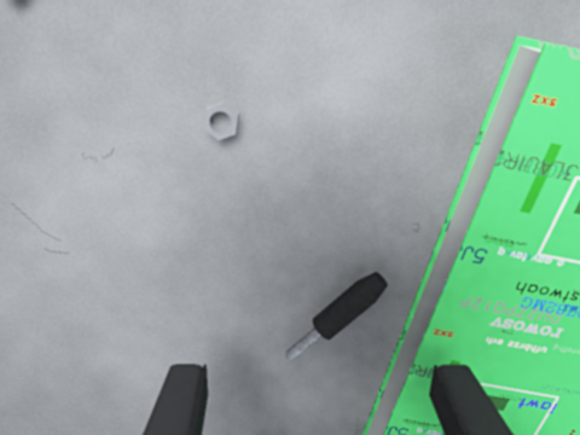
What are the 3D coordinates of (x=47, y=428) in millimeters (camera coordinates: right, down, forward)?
(-104, 91, 214)

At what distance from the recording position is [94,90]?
0.487ft

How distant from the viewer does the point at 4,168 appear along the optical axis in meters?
0.160

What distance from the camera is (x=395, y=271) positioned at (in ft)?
0.575

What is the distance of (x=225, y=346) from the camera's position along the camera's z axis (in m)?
0.191

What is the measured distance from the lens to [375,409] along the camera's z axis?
203 mm

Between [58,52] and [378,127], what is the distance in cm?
9.6

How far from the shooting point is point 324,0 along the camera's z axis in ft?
0.450

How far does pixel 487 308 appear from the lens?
15.9 centimetres

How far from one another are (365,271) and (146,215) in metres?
0.077

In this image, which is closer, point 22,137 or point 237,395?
point 22,137

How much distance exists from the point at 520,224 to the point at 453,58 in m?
0.051

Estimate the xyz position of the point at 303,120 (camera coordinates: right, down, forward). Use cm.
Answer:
(0.4, -2.9, 15.2)

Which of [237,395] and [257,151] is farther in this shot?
[237,395]

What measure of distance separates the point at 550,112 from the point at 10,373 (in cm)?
21.3

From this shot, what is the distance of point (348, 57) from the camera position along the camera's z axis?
0.144 m

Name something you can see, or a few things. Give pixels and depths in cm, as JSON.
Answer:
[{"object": "nut", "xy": [215, 129], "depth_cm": 15.0}, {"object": "plug", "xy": [342, 312], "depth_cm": 17.2}, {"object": "book", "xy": [547, 256], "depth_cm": 15.0}]
